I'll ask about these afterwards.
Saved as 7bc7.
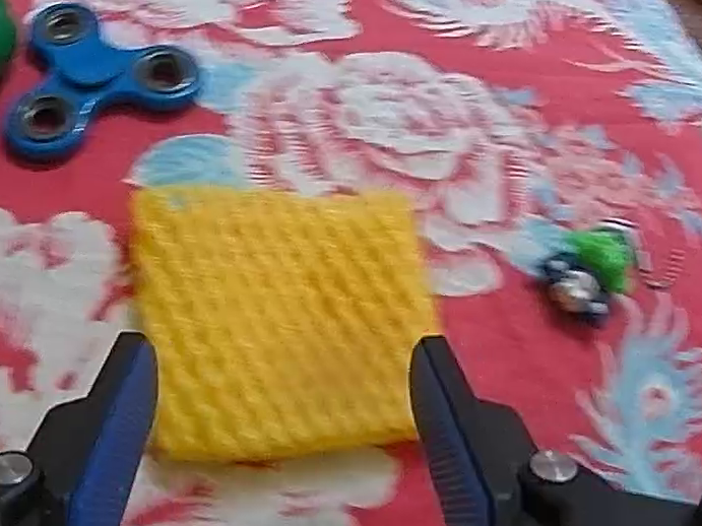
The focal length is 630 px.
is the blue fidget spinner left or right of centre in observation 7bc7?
left

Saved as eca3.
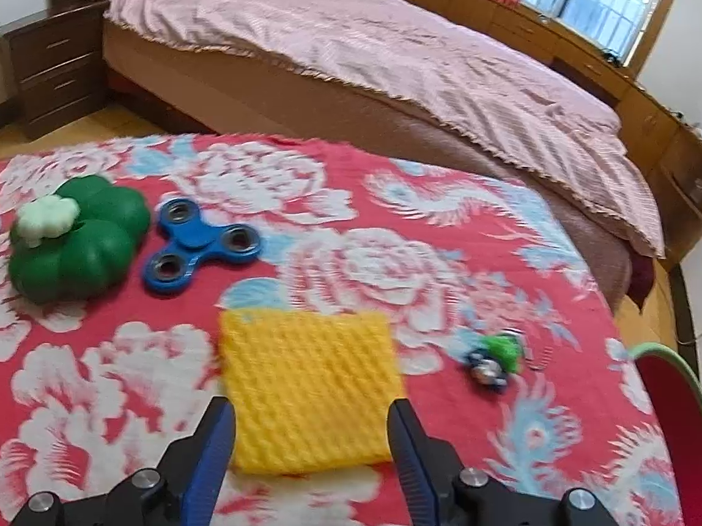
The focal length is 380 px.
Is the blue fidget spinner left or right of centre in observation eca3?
left

